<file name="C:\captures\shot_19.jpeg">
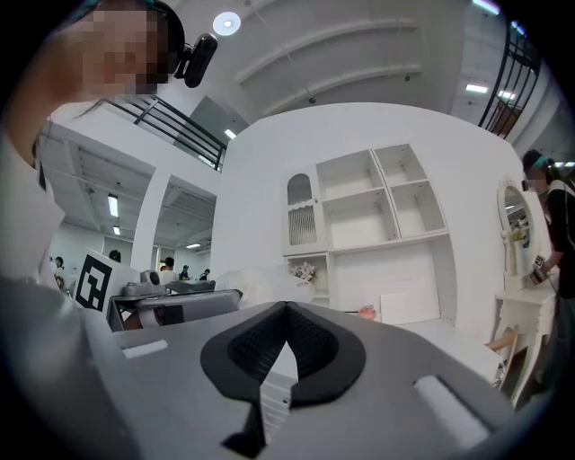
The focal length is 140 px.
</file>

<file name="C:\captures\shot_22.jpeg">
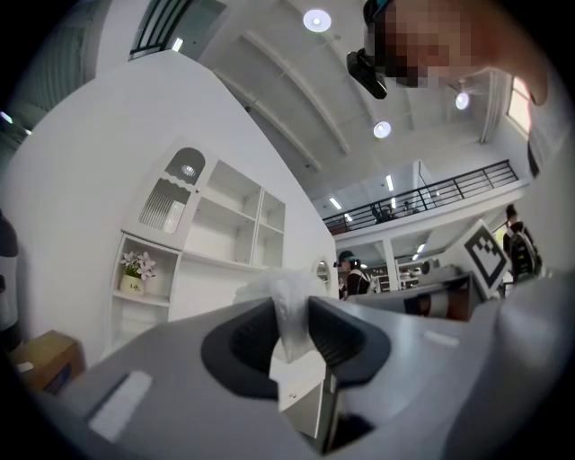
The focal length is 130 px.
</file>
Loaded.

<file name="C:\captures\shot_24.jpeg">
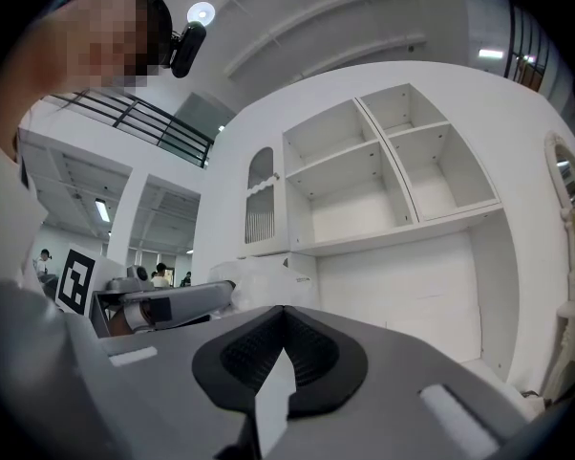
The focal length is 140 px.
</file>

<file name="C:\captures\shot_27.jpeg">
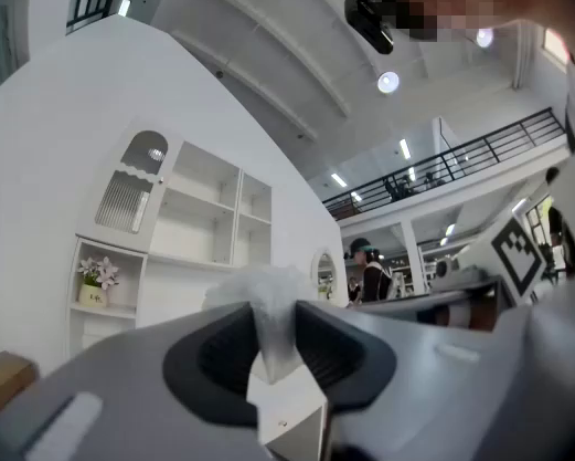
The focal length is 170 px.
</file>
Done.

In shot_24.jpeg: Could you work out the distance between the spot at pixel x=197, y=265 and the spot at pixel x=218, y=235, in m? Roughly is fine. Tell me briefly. About 0.5 m, straight-line.
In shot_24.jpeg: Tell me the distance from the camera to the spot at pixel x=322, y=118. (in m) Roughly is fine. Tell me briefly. Somewhere near 0.6 m.
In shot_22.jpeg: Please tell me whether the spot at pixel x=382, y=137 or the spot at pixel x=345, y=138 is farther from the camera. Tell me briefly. The spot at pixel x=345, y=138 is the more distant one.
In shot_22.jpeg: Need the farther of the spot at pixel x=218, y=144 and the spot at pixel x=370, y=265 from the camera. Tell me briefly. The spot at pixel x=370, y=265, I'd say.
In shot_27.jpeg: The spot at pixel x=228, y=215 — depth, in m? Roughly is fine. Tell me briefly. 1.0 m, roughly.
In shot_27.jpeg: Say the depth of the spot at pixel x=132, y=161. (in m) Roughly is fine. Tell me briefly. Roughly 0.5 m.
